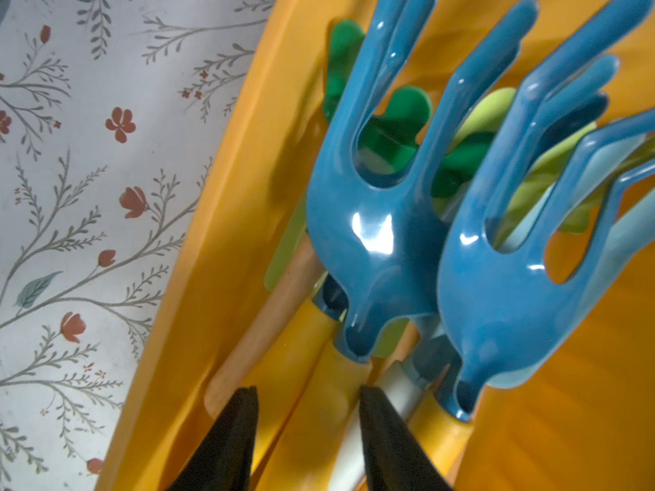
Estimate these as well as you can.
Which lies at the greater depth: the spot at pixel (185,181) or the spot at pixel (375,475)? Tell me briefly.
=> That's the spot at pixel (185,181).
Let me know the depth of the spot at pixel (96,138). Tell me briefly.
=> It's roughly 0.139 metres from the lens.
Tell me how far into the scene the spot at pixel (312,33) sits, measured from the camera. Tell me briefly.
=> 0.094 metres from the camera.
